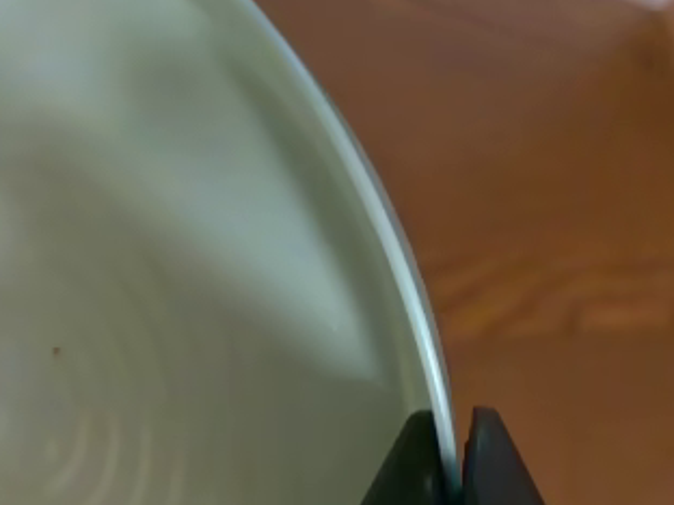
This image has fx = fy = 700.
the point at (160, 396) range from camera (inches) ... 5.3
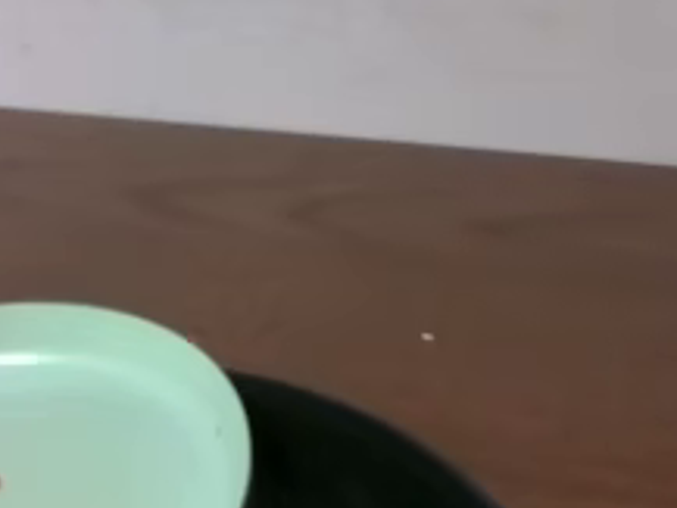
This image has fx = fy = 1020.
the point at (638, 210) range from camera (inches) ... 22.1
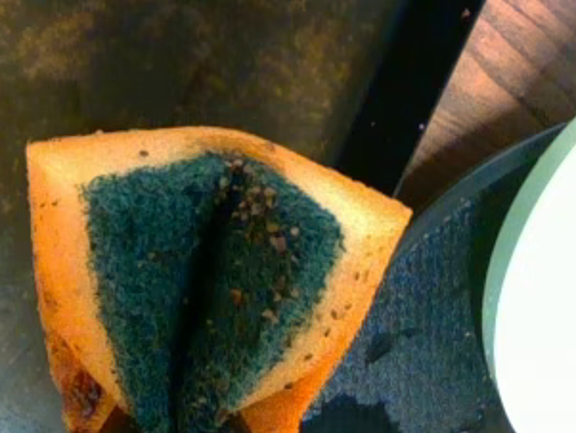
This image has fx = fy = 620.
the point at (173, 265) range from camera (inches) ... 3.1
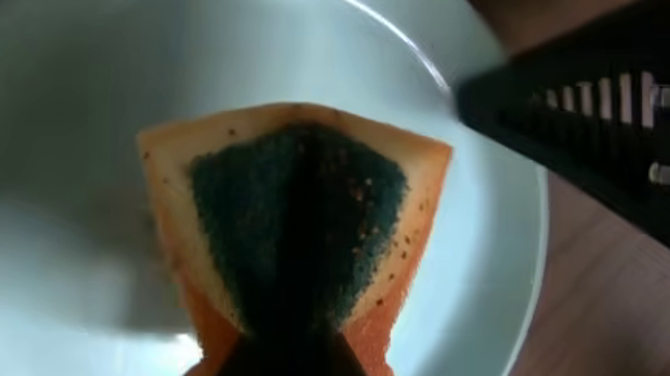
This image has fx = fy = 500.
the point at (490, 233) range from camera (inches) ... 7.3
